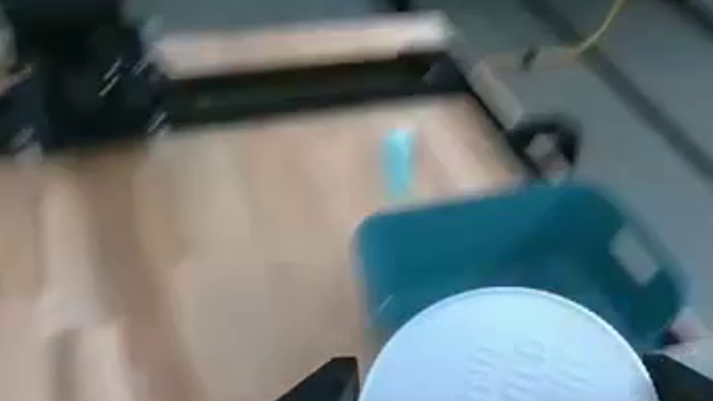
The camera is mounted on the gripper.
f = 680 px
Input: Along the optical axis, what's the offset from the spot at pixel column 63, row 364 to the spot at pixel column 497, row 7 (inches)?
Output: 101.1 in.
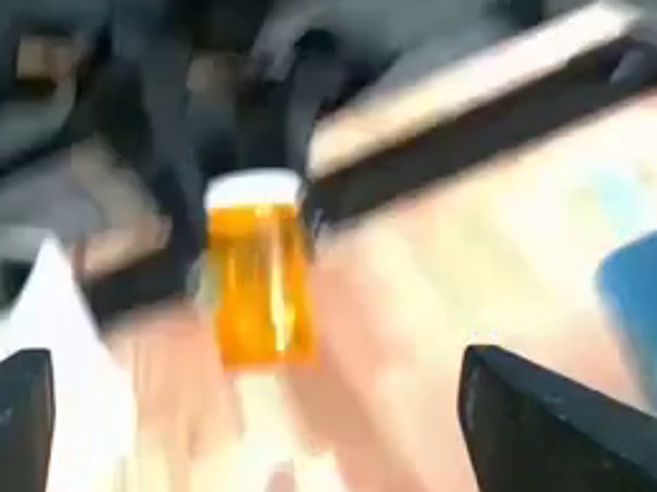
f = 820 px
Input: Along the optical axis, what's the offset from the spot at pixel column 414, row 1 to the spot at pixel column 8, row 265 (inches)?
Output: -110.8 in.
